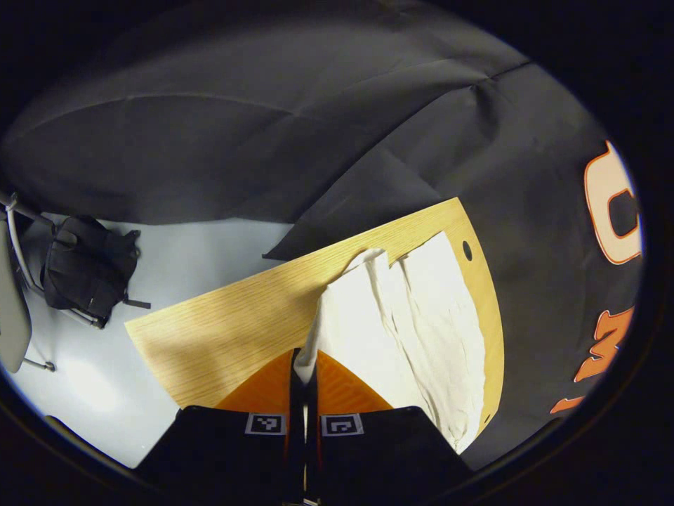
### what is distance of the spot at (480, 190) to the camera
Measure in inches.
Approx. 20.0 in

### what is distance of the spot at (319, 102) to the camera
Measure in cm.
Approx. 33.5 cm

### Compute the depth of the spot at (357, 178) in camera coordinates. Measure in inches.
Approx. 22.8 in

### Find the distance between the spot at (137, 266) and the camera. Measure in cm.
Approx. 55.1 cm

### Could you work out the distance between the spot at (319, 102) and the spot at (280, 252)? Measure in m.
Approx. 0.685 m

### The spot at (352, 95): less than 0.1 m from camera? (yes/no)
No

